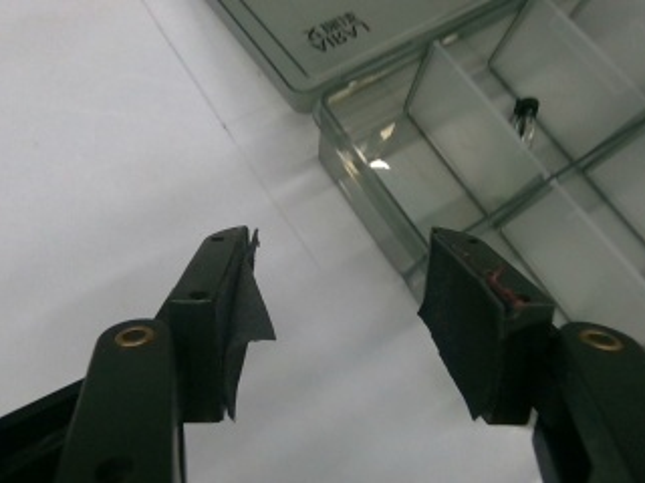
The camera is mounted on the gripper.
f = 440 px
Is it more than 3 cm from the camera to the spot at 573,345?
Yes
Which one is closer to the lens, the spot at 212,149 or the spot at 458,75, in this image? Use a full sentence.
Comparing the spot at 212,149 with the spot at 458,75, the nearer to the camera is the spot at 458,75.
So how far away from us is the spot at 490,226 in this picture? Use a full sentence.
The picture puts the spot at 490,226 at a depth of 18.2 cm.
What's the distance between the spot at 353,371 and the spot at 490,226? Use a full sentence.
The estimated distance from the spot at 490,226 to the spot at 353,371 is 8.1 cm.
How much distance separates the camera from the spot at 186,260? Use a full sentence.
Seen from the camera, the spot at 186,260 lies at a depth of 16.9 cm.
